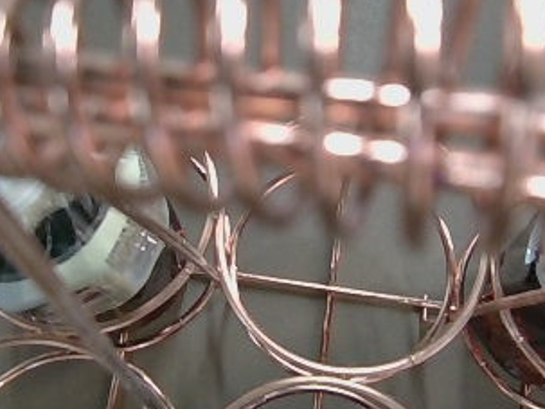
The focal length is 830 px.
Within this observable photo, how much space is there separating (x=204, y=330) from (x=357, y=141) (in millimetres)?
282

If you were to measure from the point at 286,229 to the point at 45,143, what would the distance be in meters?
0.290

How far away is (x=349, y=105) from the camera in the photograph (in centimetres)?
9.8

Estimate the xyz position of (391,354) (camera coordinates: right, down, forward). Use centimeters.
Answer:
(5.2, 6.5, 36.3)

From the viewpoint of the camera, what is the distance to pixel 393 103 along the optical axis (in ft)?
0.316

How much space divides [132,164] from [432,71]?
127mm

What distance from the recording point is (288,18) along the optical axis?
402mm

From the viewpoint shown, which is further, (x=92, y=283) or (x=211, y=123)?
(x=92, y=283)

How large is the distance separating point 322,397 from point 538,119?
28.1 cm

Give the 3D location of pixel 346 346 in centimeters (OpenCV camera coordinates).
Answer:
(3.2, 6.2, 36.4)

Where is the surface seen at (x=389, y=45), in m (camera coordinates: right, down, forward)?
(0.056, -0.076, 0.399)

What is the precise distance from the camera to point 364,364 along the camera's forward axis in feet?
1.187

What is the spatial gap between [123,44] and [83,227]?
216 mm

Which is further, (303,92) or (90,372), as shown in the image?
(90,372)

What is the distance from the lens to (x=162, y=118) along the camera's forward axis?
3.54 inches

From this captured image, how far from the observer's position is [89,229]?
19.5 centimetres

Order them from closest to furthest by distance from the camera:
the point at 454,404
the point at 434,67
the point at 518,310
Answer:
the point at 434,67
the point at 518,310
the point at 454,404

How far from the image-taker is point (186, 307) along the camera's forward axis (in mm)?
367

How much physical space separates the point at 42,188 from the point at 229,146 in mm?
96

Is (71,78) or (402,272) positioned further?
(402,272)

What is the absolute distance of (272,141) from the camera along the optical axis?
9.4 centimetres

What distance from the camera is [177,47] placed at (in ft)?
1.308

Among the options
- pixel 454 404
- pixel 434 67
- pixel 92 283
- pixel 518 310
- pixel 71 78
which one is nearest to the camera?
pixel 71 78
